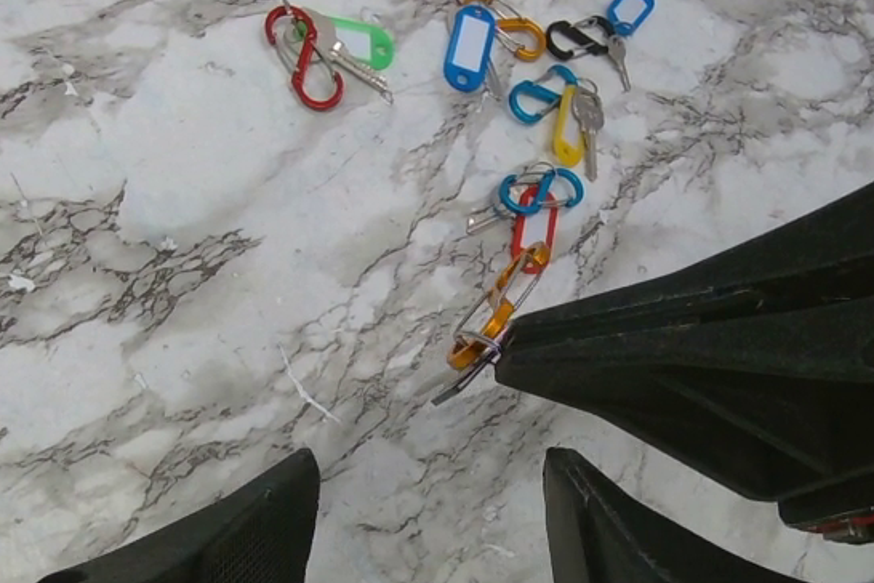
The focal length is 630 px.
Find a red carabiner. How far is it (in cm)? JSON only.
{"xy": [319, 104], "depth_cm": 29.5}
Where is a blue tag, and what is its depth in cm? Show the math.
Position in the image: (473, 39)
Endpoints: (450, 43), (490, 52)
Apparent size = √((490 - 450)² + (52 - 43)²) = 41 px
Real size ≈ 2.2 cm
Distance = focal length · real size / apparent size = 630 · 2.2 / 41 = 33.8 cm
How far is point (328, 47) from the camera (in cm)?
30.3
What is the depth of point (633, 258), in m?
0.354
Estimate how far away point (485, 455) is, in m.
0.299
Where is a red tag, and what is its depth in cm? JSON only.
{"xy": [537, 228], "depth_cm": 33.3}
